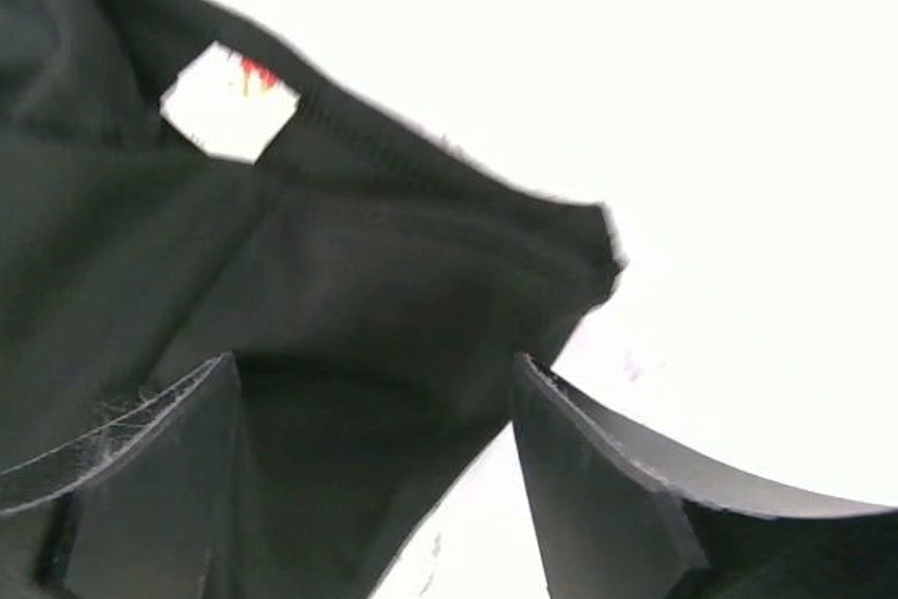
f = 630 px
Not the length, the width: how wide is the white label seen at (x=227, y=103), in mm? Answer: 31 millimeters
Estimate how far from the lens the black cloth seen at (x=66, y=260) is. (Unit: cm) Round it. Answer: 17 centimeters
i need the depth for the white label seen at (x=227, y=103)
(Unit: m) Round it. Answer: 0.17 meters
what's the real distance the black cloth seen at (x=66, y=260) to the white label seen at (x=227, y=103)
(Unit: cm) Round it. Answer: 6 centimeters
